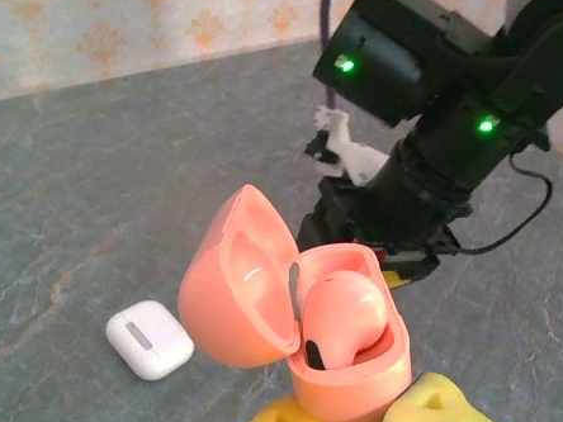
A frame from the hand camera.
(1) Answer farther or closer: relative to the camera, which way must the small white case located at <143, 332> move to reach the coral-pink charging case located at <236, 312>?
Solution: closer
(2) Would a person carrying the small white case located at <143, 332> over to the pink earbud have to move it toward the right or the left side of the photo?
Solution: right
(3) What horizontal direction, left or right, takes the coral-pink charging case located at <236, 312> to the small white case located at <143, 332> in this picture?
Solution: left
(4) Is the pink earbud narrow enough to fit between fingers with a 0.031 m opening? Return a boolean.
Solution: true
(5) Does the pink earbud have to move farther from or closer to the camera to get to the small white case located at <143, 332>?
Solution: farther
